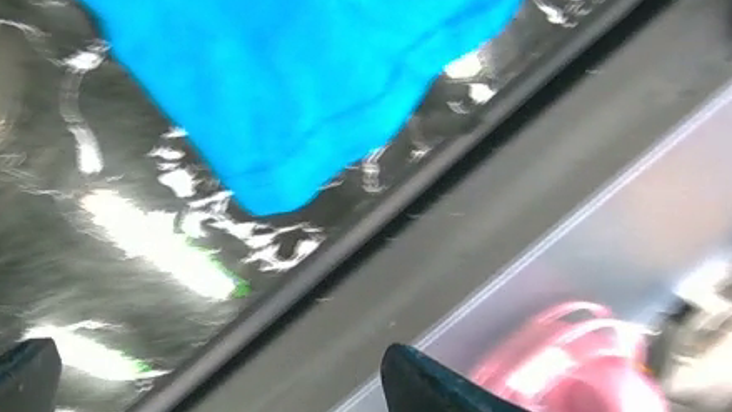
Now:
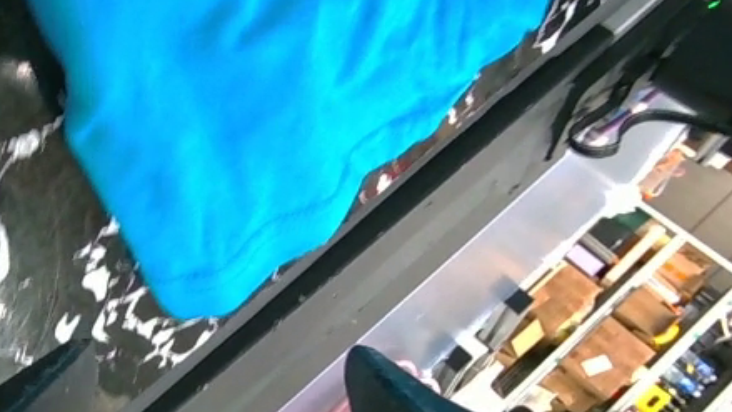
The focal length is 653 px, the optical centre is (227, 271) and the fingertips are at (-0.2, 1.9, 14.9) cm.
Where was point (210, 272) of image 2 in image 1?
[268, 168]
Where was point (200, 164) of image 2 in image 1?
[236, 70]
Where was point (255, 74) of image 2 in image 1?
out of view
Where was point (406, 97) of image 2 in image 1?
out of view
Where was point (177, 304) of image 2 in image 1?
[249, 200]
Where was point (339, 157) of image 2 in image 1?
[382, 58]
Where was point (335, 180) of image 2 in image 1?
[381, 80]
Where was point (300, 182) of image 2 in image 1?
[339, 82]
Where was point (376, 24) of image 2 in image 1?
out of view
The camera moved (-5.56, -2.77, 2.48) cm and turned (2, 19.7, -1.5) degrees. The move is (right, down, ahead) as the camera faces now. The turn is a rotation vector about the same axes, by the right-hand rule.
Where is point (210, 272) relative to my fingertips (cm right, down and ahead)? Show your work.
In image 1: (268, 168)
Lens distortion: small
With the camera's turn undone = (268, 168) rotated by (-2, -19.7, 1.5) degrees = (41, 186)
Shift in x = 41 - 210 = -169 px
Pixels from centre = 41 - 227 = -186 px
Depth = (focal length * move right - pixels from centre * move ahead) / shift = (653 * (-5.56) - (-186) * 2.48) / (-169) = (-3630.68 - (-461.28)) / (-169) = -3169.4 / (-169) = 18.8 cm
Right of the camera = (x - centre x) * depth / focal length = (210 - 227) * 18.8 / 653 = -0.5 cm
Down from the camera = (y - centre y) * depth / focal length = (272 - 271) * 18.8 / 653 = 0.0 cm
Offset = (right, down, depth) - fingertips = (-0.5, 0.0, 18.8) - (-0.2, 1.9, 14.9) = (-0.3, -1.9, 3.9) cm
Between the fingers? no
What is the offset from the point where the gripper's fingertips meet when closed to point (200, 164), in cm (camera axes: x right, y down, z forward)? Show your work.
In image 1: (236, 70)
Lens distortion: small
With the camera's turn undone = (236, 70) rotated by (-2, -19.7, 1.5) degrees = (10, 82)
Shift in x = 10 - 200 = -190 px
Pixels from centre = 10 - 227 = -217 px
Depth = (focal length * move right - pixels from centre * move ahead) / shift = (653 * (-5.56) - (-217) * 2.48) / (-190) = (-3630.68 - (-538.16)) / (-190) = -3092.52 / (-190) = 16.3 cm
Right of the camera = (x - centre x) * depth / focal length = (200 - 227) * 16.3 / 653 = -0.7 cm
Down from the camera = (y - centre y) * depth / focal length = (164 - 271) * 16.3 / 653 = -2.7 cm
Offset = (right, down, depth) - fingertips = (-0.7, -2.7, 16.3) - (-0.2, 1.9, 14.9) = (-0.5, -4.6, 1.4) cm
Between the fingers? no
